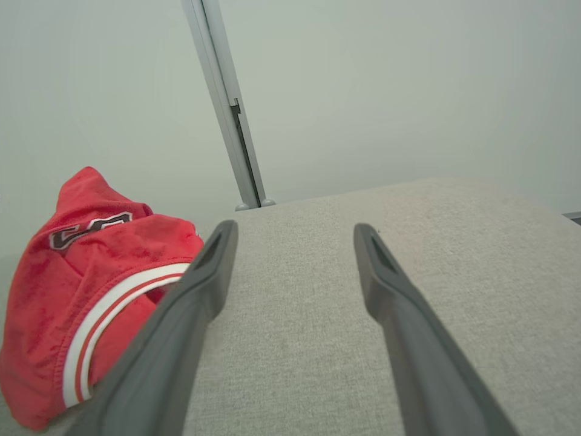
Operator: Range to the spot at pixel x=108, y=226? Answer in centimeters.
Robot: 24.0 cm.
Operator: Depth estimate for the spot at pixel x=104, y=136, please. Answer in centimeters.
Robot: 70.2 cm.
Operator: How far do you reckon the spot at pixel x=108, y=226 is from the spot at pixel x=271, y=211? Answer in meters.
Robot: 0.248 m.
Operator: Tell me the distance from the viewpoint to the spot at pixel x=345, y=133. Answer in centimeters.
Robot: 68.9 cm.
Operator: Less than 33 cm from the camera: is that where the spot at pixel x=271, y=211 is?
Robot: No.
